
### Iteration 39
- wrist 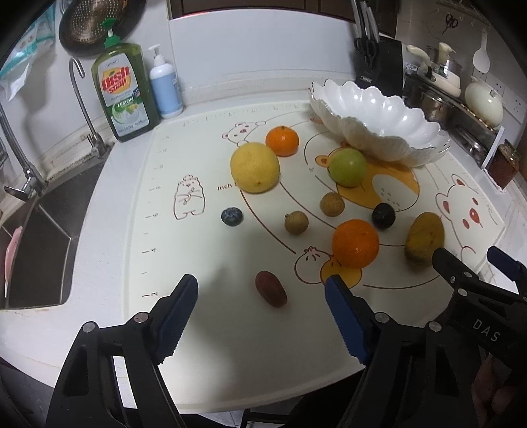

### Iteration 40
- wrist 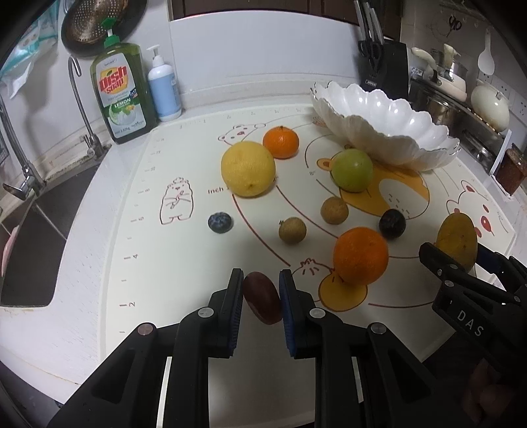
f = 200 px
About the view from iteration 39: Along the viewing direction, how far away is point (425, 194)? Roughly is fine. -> 23 cm
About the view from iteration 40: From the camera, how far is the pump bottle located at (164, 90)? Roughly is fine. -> 32 cm
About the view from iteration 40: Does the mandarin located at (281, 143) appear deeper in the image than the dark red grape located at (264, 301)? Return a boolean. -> true
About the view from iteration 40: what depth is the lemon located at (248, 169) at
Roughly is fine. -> 17 cm
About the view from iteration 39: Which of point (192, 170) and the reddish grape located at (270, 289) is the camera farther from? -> point (192, 170)
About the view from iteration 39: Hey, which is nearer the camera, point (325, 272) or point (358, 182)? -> point (325, 272)
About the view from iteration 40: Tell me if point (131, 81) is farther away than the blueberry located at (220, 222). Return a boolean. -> true
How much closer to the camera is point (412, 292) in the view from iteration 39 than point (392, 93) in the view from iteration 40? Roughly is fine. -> 24 cm
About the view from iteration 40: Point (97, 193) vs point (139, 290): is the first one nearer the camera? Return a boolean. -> false
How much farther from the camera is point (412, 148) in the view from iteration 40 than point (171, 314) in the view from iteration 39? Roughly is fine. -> 10 cm
